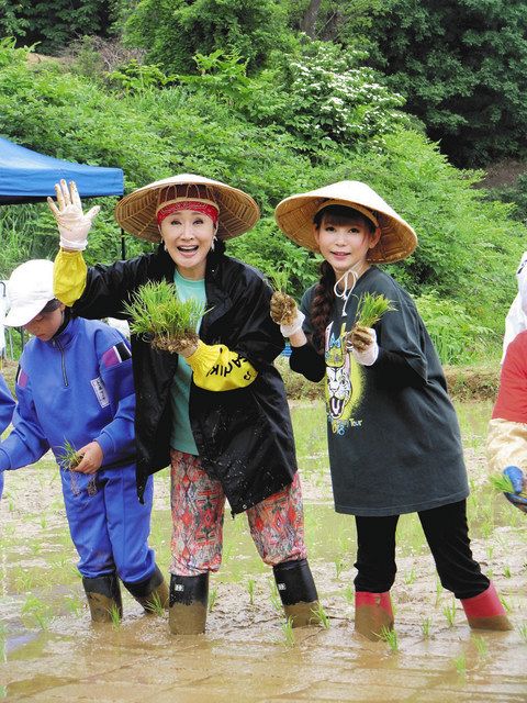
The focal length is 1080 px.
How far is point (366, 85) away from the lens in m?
19.5

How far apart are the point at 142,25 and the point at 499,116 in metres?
12.9

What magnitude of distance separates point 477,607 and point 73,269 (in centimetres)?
197

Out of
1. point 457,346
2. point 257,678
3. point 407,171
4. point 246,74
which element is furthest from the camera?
point 246,74

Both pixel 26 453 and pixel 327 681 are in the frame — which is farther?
pixel 26 453

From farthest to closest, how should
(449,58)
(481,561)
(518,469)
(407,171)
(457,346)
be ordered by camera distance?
(449,58)
(407,171)
(457,346)
(481,561)
(518,469)

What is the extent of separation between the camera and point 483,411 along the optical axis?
1045 cm

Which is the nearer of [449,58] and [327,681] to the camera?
[327,681]

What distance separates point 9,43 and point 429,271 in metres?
7.79

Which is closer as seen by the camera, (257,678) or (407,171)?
(257,678)

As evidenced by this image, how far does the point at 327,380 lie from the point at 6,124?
11.8m

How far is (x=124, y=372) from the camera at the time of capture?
4.38 m

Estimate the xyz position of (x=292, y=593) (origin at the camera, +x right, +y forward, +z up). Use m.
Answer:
(0.11, 4.24, -0.95)

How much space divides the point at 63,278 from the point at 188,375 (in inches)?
23.6

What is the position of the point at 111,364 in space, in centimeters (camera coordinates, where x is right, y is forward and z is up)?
(-62, 437, -5)

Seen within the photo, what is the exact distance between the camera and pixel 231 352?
398cm

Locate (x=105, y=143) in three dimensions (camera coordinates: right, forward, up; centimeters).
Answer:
(-219, 1498, 289)

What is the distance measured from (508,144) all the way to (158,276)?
30388 millimetres

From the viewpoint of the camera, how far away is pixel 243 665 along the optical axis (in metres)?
3.86

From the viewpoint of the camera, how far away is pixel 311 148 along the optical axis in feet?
60.6

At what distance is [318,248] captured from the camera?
13.8ft

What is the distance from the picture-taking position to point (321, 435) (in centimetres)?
932

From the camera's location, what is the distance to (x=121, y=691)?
142 inches
